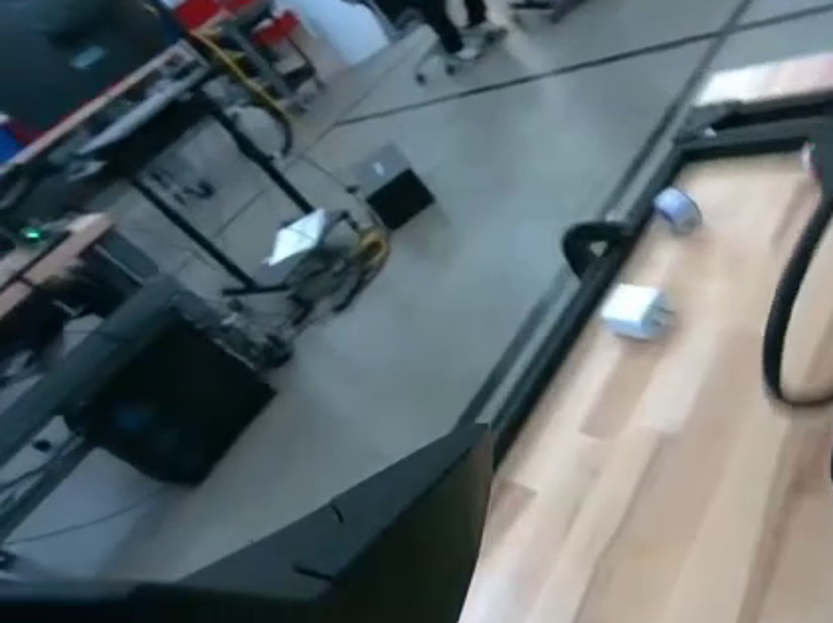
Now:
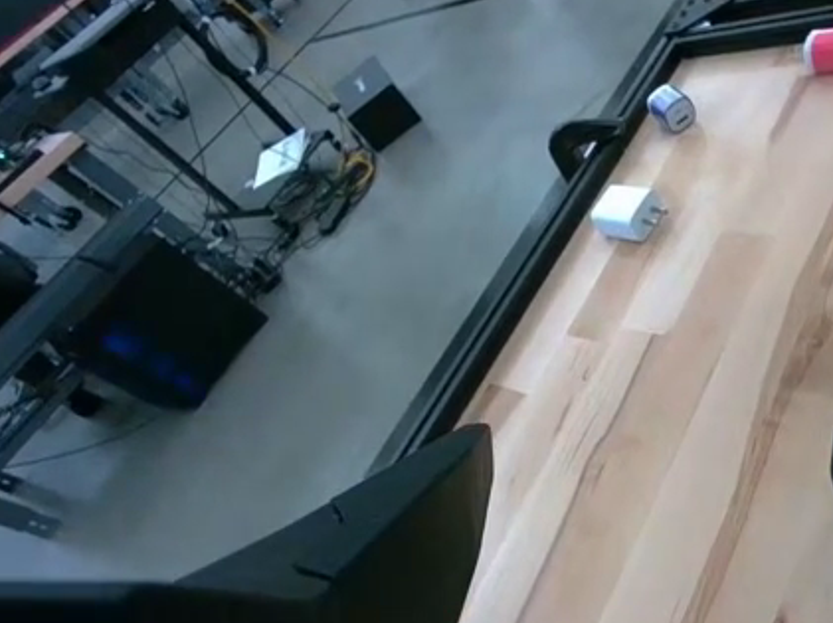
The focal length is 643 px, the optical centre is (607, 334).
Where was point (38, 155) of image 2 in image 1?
[68, 234]
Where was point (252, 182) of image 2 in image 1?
[269, 259]
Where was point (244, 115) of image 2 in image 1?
[266, 195]
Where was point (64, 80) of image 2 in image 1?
[100, 164]
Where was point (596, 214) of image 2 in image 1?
[607, 313]
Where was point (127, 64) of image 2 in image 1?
[160, 148]
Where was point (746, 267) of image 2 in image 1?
[753, 370]
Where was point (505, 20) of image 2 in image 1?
[518, 109]
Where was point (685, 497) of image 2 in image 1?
[695, 604]
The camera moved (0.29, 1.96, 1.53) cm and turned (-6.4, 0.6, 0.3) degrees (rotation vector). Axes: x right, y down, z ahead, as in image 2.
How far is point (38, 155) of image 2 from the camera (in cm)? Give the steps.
Match in image 1: (68, 234)
Lens distortion: too large to triangulate
Depth by eye ≈ 219.0 cm
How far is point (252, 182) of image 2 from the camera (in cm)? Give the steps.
Match in image 1: (269, 259)
Lens distortion: small
With the camera's turn undone = (269, 259) rotated by (6.4, -0.6, -0.3) degrees = (253, 186)
Disparity in y = 186 − 182 = 4 px, too small to triangulate
Depth by eye ≈ 325.5 cm
